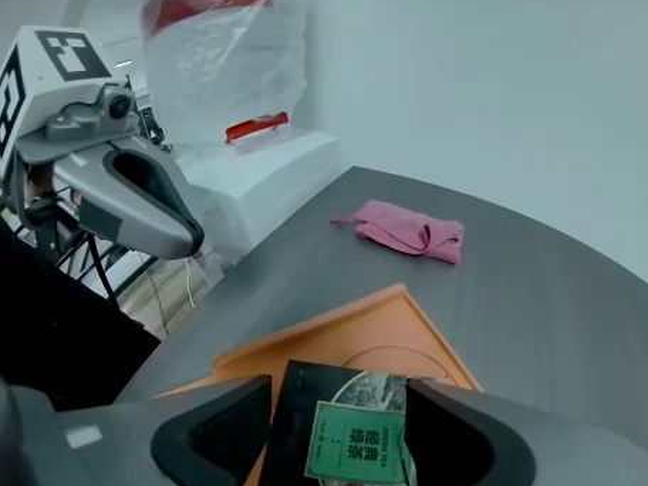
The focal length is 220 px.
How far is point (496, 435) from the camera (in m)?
0.038
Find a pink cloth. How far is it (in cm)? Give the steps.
Position in the image: (408, 232)
Edges: (351, 215), (461, 246)
Size in the image = √((461 − 351)² + (246 − 215)²) = 114 px
Real size ≈ 15.7 cm
Distance from the camera = focal length × real size ÷ size in the image = 220 × 15.7 ÷ 114 = 30.3 cm
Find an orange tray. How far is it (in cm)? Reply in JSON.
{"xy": [392, 338], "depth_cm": 12.6}
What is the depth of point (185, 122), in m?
0.219
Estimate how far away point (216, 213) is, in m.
0.272
